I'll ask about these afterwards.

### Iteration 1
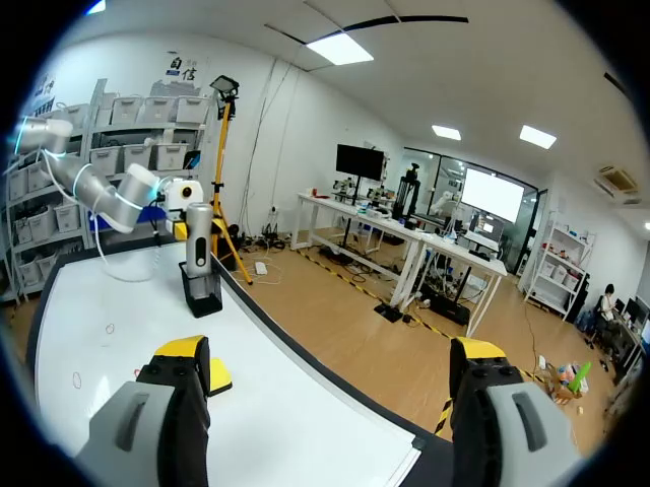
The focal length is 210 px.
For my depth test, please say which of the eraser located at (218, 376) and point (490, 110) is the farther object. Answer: Point (490, 110)
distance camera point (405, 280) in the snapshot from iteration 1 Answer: Around 1.90m
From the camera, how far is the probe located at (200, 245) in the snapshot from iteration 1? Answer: Around 0.33m

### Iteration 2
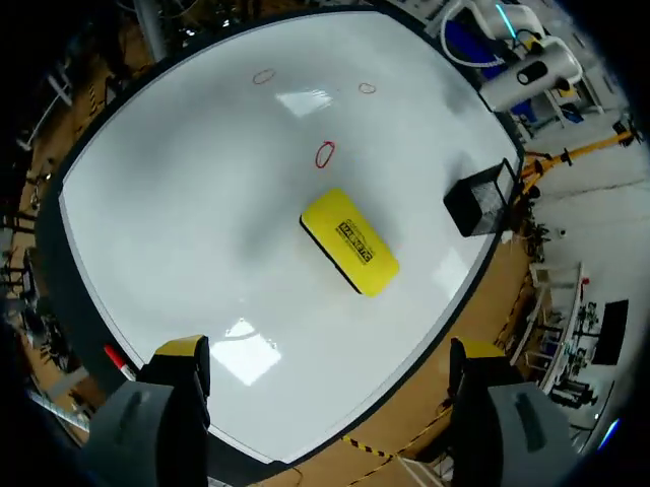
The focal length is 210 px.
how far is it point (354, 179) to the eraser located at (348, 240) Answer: Around 0.08m
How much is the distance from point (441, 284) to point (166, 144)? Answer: Around 0.40m
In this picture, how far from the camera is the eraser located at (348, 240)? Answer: Around 0.20m
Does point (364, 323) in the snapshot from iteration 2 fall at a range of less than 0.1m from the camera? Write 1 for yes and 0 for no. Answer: 0

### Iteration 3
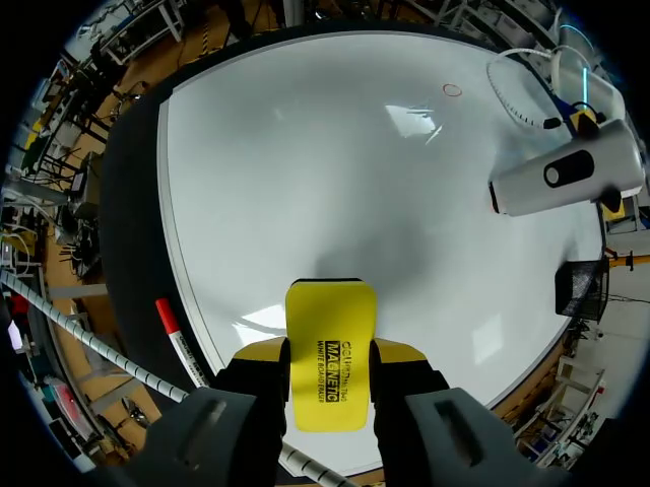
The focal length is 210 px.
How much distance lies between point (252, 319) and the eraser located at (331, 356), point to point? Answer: Around 0.10m
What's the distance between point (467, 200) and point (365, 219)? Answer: Around 0.12m
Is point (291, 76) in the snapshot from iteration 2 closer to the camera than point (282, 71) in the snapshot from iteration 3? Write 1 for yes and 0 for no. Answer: 0
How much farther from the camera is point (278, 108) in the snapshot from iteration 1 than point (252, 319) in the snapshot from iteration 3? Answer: 2.24m
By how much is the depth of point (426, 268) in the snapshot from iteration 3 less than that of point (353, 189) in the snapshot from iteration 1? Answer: 3.04m
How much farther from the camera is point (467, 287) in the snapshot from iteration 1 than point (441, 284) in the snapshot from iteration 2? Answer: 2.10m
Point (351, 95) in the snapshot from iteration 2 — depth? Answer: Around 0.25m
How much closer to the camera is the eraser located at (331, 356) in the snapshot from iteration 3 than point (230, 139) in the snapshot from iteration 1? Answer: 2.01m
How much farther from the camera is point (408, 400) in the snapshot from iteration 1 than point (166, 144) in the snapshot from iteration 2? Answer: 0.81m
